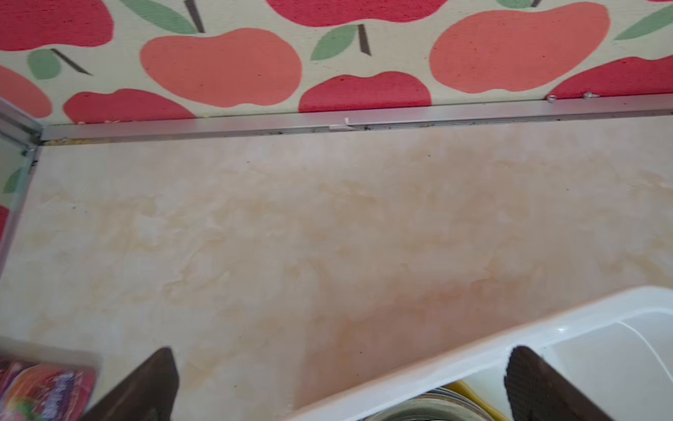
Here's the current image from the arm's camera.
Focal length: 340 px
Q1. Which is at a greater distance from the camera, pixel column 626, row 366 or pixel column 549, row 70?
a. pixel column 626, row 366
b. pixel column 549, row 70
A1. b

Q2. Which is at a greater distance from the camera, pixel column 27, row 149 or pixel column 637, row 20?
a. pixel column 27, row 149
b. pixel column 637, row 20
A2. a

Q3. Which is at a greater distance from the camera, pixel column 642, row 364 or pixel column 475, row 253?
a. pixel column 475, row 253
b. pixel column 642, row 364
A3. a

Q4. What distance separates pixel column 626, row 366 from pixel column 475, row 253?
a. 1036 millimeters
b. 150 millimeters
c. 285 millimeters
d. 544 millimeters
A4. b

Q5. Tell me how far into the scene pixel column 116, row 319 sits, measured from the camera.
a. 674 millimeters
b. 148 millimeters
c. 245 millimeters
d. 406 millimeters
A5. d

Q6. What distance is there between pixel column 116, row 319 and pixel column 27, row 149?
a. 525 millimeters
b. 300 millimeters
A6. b

